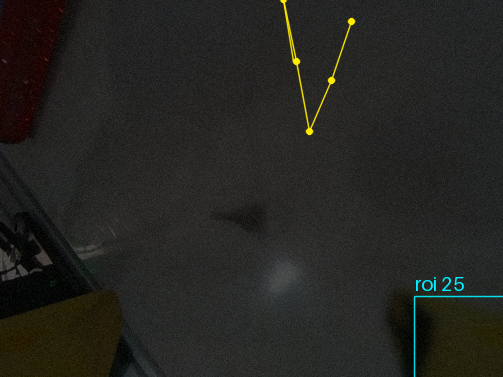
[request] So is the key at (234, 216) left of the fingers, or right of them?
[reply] left
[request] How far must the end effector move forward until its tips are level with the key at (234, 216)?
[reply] Still 3.8 inches.
